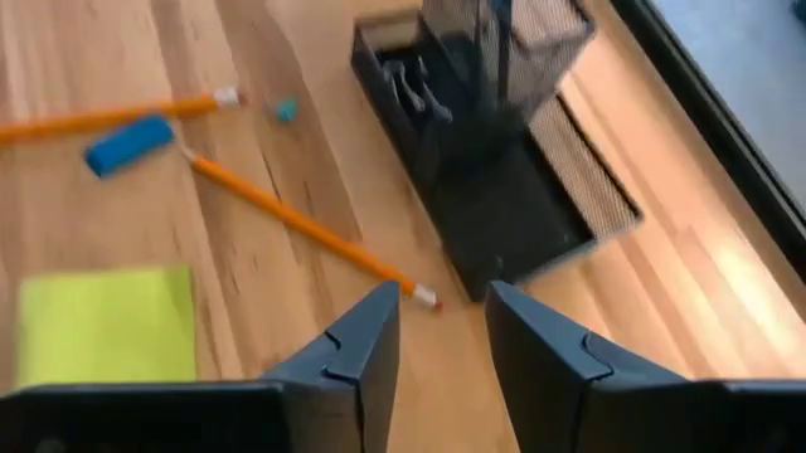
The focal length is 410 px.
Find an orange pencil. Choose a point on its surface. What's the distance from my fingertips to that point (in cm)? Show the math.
Where the fingertips would meet: at (450, 296), depth ≈ 10.9 cm
Orange pencil: at (205, 167), depth ≈ 24.9 cm
Ahead = object depth - fingertip depth = 24.9 - 10.9 = 14.0 cm
Right of the fingertips ≈ -13.5 cm
Down from the fingertips ≈ -5.4 cm
Straight-line distance = √(ahead² + right² + down²) = √(14.0² + (-13.5)² + (-5.4)²) = 20.2 cm
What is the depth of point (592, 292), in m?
0.277
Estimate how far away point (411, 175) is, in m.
0.280
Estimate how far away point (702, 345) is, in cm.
27.9
